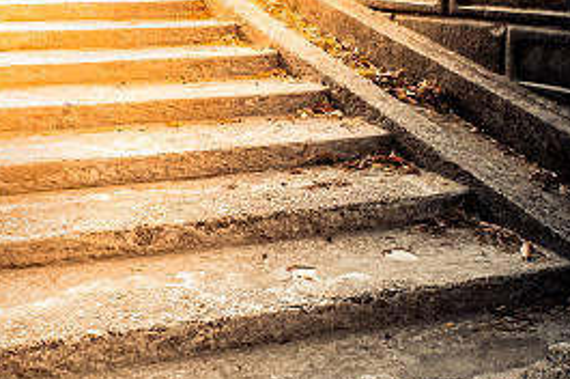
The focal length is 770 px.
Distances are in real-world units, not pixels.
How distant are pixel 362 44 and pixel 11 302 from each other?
3134mm

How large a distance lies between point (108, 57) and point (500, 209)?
2.42 metres

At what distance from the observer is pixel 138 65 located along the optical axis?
15.0ft

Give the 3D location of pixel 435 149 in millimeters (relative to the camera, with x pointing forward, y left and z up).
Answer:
(3881, -727, 201)

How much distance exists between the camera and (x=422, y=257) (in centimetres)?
327

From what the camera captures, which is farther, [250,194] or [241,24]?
[241,24]

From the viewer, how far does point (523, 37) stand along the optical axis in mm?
4405

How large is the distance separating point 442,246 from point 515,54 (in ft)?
5.37

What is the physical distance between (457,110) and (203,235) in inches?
74.5

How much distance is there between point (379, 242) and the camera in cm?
340

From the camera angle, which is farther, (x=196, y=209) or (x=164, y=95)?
(x=164, y=95)

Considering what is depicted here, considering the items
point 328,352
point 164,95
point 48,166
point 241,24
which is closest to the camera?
point 328,352

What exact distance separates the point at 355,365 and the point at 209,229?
0.85 m

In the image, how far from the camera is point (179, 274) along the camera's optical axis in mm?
3011

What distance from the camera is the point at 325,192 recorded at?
357 cm

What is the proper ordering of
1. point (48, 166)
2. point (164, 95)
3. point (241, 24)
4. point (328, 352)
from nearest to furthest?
point (328, 352) → point (48, 166) → point (164, 95) → point (241, 24)

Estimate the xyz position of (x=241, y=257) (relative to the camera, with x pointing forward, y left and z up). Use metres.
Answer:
(3.19, 0.18, -0.27)

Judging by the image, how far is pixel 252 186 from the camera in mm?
3606

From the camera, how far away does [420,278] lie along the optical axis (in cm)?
308

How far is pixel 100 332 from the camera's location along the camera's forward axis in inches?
101

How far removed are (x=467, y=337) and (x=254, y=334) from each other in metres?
0.78

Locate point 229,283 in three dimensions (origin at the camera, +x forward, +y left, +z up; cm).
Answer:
(296, 22, -35)

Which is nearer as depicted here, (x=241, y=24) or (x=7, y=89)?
(x=7, y=89)
